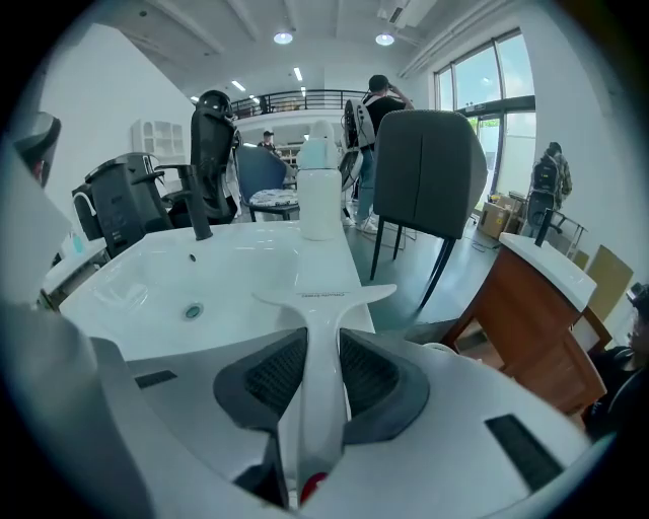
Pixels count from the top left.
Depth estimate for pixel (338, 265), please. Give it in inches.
About 9.1 inches.

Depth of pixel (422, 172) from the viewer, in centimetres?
About 42.8 centimetres.

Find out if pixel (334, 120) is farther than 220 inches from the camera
No.

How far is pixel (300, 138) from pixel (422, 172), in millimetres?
About 5281 millimetres.

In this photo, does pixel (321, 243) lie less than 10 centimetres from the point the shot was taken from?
No.

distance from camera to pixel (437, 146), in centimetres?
About 34.6 centimetres.

